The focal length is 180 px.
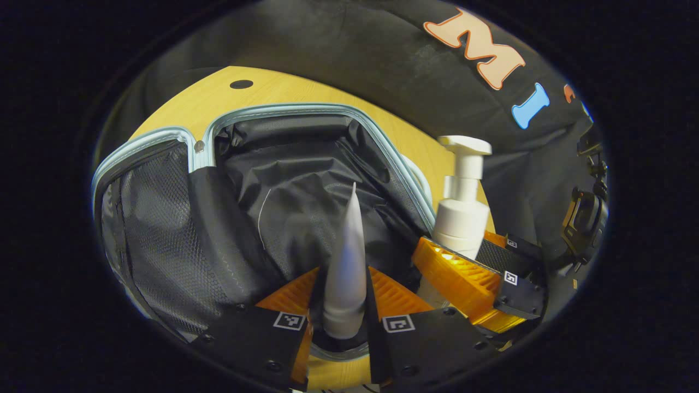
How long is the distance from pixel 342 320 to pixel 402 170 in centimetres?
21.5

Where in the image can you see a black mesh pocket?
(153, 229)

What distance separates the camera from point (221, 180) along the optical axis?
0.383ft

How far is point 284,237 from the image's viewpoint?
0.19 metres

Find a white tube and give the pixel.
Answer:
[347,262]

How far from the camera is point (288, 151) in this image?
0.22m

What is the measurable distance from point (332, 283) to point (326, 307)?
0.02 m

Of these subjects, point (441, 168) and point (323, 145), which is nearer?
point (323, 145)

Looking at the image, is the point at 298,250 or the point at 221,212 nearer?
the point at 221,212

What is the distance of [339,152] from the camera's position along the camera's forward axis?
10.69 inches

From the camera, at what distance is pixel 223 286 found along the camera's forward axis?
0.08m

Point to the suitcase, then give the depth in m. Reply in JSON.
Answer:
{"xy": [306, 180], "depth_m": 0.228}

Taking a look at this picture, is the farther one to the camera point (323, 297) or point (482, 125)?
point (482, 125)

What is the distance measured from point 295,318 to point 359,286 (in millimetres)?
51

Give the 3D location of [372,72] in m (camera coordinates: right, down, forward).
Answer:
(0.061, -0.368, 0.331)

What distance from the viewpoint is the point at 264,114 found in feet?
0.55

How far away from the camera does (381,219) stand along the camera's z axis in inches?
10.02

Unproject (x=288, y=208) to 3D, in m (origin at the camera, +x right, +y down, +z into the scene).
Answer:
(-0.073, 0.012, 0.203)

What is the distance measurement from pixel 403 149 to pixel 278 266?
0.40 m

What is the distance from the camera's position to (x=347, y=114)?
0.24 metres
